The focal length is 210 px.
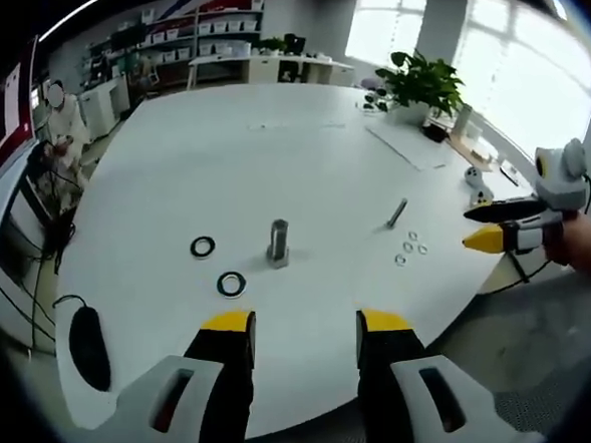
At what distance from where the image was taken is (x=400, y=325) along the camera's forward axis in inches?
3.19

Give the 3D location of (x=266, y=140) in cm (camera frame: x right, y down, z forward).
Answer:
(-7.1, -19.4, 48.2)

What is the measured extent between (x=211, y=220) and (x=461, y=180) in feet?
2.293

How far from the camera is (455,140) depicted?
80.8 centimetres

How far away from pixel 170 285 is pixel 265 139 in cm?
38.9

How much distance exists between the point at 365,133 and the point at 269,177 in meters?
0.389

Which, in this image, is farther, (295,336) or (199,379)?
(295,336)

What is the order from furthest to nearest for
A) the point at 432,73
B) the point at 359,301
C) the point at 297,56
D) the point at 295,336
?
the point at 297,56
the point at 432,73
the point at 359,301
the point at 295,336

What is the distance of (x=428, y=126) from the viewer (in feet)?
2.363

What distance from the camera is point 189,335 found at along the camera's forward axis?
192mm

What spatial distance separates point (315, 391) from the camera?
6.64 inches

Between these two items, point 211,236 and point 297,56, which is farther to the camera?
point 297,56

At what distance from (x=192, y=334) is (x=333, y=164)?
40.4cm

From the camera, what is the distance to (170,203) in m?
0.315

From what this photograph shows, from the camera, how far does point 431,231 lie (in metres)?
0.344

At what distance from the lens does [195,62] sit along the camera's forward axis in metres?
2.043

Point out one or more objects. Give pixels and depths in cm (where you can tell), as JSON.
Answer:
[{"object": "thin stud", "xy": [397, 212], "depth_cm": 30.9}, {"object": "thicker stud", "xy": [278, 243], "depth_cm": 23.8}, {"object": "black mouse", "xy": [86, 334]}]

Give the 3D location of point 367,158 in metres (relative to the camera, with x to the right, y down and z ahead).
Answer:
(0.176, -0.154, 0.484)
